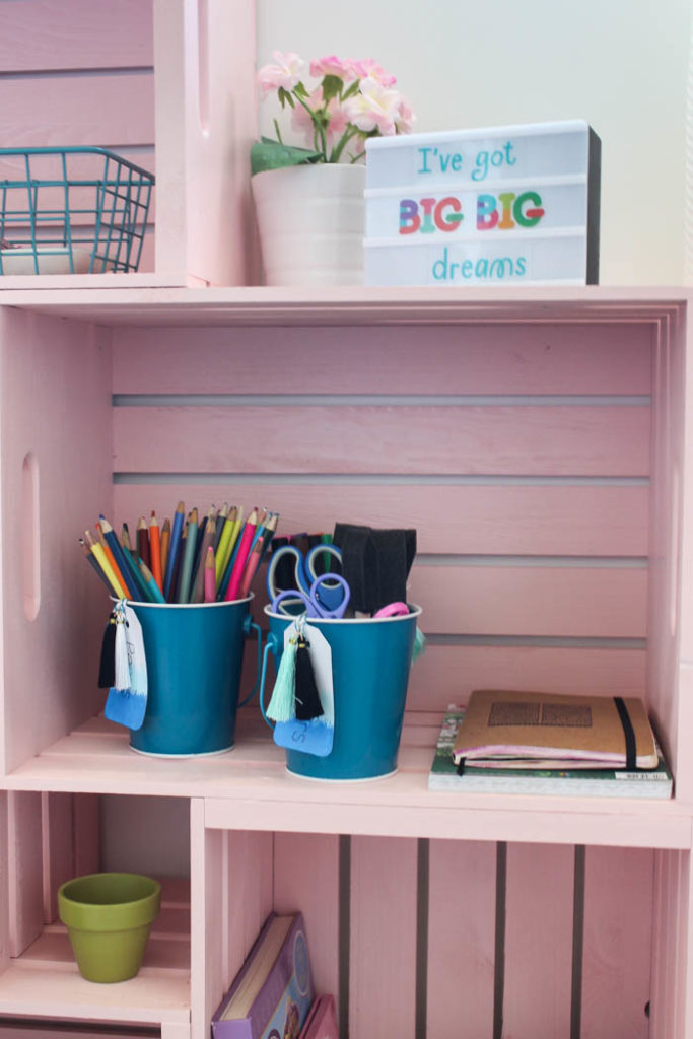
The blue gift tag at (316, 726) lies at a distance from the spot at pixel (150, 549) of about 0.25 m.
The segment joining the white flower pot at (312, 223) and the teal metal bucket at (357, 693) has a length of 0.43 m.
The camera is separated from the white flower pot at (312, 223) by 1.61 m.
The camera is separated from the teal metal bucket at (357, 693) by 1.52 m.
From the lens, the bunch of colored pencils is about 1.63 m away.
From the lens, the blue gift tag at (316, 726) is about 1.51 m away.
